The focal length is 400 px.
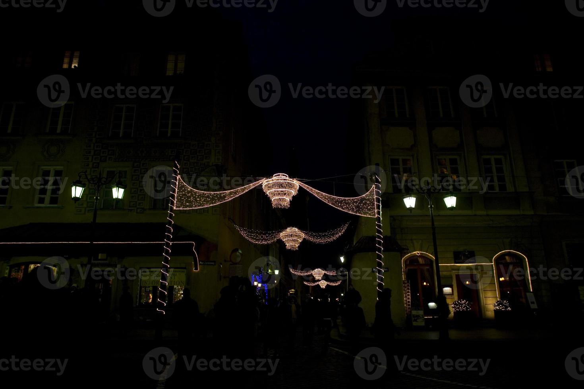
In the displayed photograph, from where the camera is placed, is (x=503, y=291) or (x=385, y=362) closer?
(x=385, y=362)

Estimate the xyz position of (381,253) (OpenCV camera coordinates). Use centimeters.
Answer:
(325, 215, 1464)

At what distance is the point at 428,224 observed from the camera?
20.3 metres

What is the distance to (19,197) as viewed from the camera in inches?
812

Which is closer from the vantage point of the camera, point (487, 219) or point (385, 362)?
point (385, 362)

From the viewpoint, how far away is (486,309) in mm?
19375

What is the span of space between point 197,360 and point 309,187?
751cm

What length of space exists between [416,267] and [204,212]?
1105 cm

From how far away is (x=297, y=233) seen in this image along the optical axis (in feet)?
89.0

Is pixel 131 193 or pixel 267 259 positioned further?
pixel 267 259

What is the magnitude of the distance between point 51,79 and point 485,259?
2484 cm

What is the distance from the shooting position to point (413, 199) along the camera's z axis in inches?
682

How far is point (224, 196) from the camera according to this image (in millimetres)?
18578

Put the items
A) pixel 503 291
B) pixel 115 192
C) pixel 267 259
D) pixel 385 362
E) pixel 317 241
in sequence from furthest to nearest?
pixel 267 259, pixel 317 241, pixel 503 291, pixel 115 192, pixel 385 362

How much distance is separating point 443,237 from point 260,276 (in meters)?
14.7

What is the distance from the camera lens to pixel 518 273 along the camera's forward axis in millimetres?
19750

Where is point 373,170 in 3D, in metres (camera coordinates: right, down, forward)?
(4.20, -1.22, 20.69)

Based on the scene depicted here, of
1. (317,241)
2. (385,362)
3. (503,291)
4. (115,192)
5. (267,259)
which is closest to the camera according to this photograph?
(385,362)

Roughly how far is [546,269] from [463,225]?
4367 millimetres

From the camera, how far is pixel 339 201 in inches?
684

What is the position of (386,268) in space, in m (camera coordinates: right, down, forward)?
(4.18, 3.27, 17.72)

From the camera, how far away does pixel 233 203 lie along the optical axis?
24.5m

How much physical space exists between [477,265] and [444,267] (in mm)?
1712
